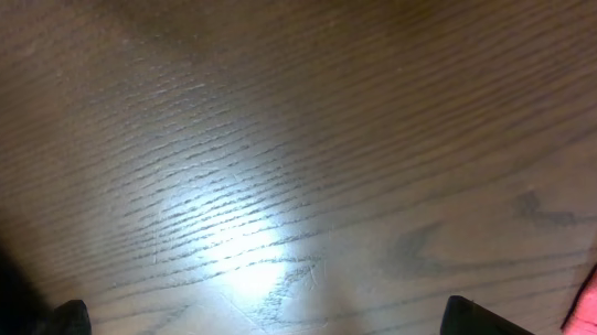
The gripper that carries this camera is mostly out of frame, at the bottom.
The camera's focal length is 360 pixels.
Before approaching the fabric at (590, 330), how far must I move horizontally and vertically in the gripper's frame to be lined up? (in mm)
223 mm to the right, then 112 mm down.

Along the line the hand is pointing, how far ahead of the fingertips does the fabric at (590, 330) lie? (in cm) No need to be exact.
About 11 cm.

